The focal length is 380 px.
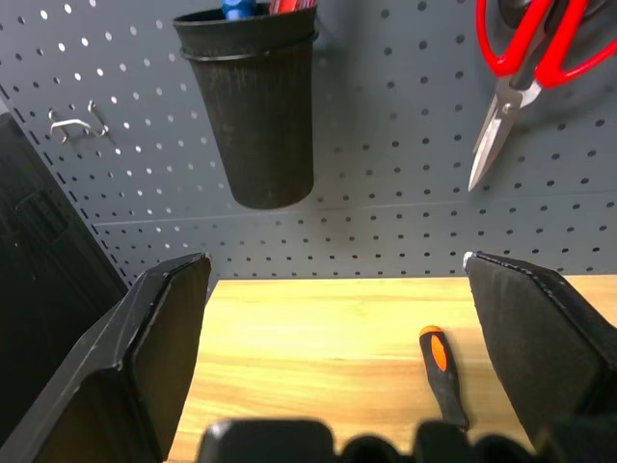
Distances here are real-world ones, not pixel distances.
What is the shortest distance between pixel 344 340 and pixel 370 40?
0.258 meters

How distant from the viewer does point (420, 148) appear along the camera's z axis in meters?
0.305

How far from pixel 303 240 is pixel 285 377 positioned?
0.449 ft

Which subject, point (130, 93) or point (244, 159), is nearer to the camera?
point (244, 159)

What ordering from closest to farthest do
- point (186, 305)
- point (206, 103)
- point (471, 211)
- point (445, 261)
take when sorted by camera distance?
1. point (186, 305)
2. point (206, 103)
3. point (471, 211)
4. point (445, 261)

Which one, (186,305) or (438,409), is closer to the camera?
(186,305)

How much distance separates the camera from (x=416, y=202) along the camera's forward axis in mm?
338

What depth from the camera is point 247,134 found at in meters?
0.227

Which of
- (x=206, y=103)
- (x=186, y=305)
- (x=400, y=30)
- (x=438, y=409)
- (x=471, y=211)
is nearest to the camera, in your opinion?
(x=186, y=305)

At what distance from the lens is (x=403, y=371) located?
32.8 centimetres

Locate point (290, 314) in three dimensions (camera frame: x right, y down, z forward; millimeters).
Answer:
(-17, 84, 407)

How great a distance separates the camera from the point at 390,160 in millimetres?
318

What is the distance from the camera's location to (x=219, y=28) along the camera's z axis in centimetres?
18.8

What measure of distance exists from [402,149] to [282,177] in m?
0.116

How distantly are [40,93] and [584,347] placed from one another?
443 millimetres

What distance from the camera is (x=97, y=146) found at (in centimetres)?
38.0

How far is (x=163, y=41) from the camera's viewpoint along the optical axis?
0.970ft

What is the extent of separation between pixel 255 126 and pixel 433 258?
9.16 inches

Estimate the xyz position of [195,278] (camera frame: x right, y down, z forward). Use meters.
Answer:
(-0.027, 0.010, 0.091)

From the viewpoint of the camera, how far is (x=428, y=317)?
0.361 meters

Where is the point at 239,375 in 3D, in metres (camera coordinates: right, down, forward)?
(-0.064, 0.134, 0.364)

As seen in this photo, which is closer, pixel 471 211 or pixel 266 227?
pixel 471 211

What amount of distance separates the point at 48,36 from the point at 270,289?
1.031 ft
